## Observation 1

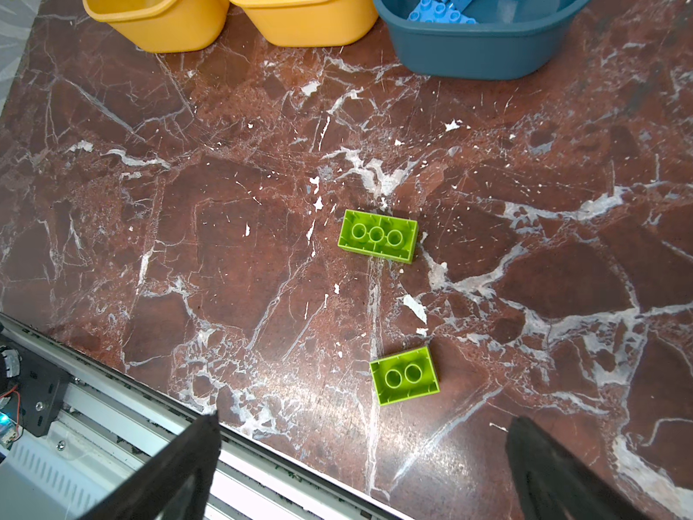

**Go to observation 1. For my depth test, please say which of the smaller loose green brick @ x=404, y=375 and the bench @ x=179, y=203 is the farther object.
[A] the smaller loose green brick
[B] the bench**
[B] the bench

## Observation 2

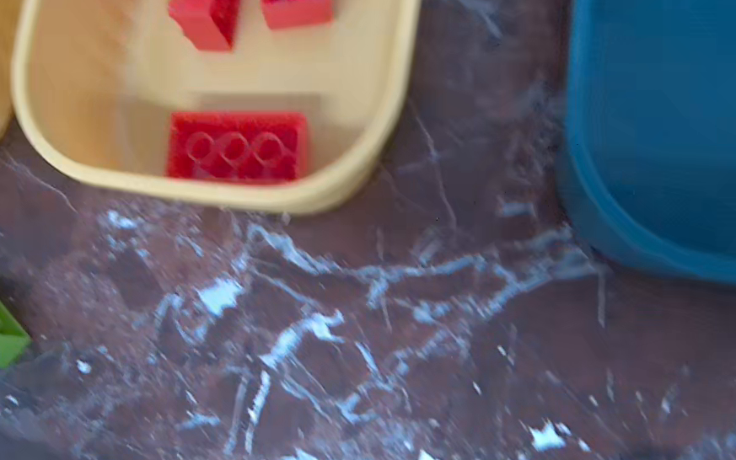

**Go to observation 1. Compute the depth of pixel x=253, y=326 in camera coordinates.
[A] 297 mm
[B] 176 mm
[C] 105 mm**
[A] 297 mm

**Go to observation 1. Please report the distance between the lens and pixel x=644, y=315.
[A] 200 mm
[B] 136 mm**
[A] 200 mm

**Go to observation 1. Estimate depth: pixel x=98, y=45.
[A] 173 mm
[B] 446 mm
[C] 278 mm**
[B] 446 mm

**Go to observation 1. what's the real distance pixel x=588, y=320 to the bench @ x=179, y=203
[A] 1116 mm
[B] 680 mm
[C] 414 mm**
[C] 414 mm

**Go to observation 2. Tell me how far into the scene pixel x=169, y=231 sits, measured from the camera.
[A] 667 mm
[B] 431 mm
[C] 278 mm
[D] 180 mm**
[C] 278 mm

